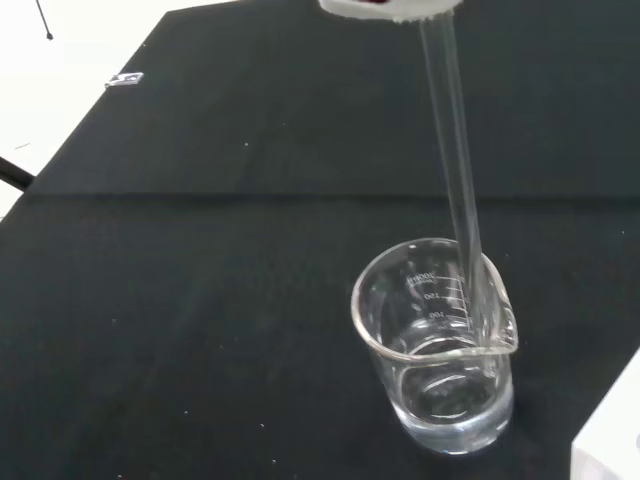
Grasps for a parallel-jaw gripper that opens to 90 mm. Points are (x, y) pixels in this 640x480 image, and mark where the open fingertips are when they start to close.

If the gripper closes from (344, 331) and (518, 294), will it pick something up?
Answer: Yes

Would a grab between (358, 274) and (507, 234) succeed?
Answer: No

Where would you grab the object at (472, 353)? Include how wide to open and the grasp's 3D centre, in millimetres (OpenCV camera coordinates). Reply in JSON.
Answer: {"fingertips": [[342, 351], [529, 311]], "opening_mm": 89, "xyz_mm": [52, 43, 289]}

